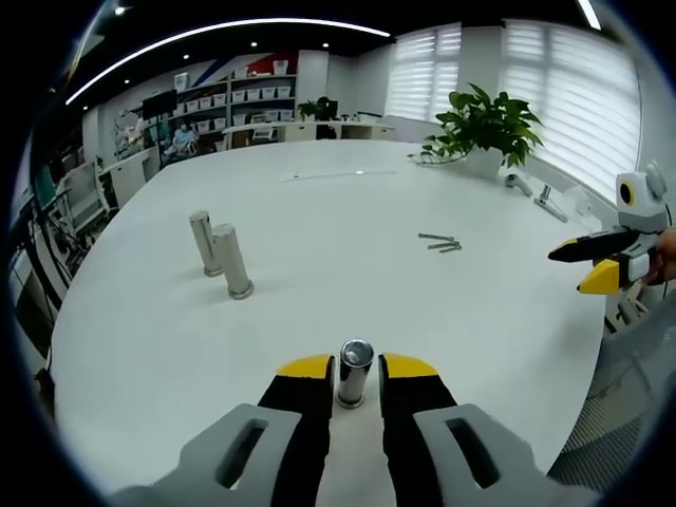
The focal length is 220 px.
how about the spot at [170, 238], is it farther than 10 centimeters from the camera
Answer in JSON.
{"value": true}
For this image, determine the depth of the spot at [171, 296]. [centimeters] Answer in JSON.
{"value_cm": 16.6}
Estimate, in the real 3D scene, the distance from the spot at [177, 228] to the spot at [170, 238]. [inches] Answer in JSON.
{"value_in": 1.1}
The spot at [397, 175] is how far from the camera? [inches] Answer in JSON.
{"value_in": 20.4}
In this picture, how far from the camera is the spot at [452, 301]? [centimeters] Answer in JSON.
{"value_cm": 19.7}
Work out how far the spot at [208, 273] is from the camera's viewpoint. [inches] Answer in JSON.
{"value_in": 7.6}
